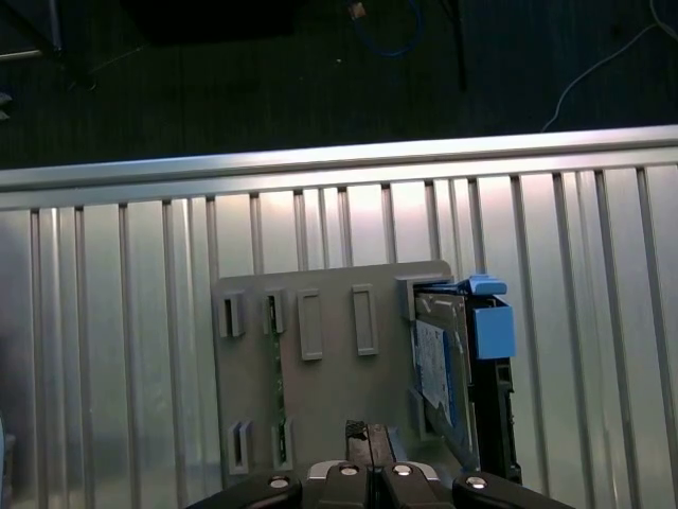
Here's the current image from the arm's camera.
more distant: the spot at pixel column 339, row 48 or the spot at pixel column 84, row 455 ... the spot at pixel column 339, row 48
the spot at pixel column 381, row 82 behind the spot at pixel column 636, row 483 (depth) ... 885 mm
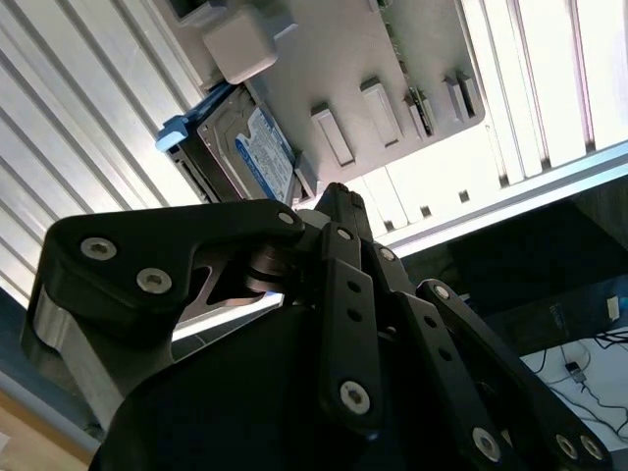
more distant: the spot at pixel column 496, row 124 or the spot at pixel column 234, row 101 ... the spot at pixel column 496, row 124
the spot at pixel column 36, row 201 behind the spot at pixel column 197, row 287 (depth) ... 301 mm
